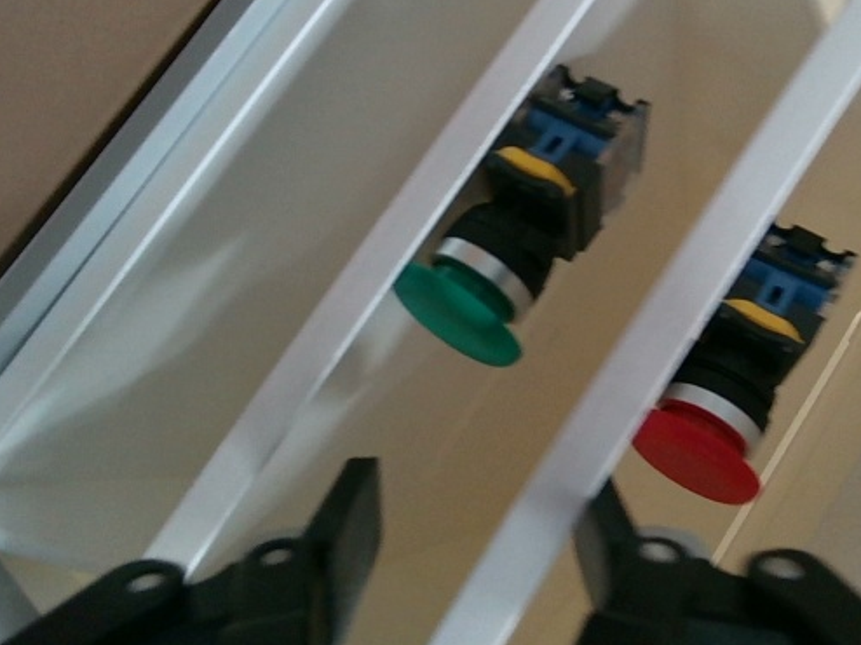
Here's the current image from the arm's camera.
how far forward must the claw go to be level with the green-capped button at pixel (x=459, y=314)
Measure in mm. 6 mm.
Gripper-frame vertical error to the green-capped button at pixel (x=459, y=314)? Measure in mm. Up: 43 mm.
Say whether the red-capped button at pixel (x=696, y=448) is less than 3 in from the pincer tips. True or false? True.
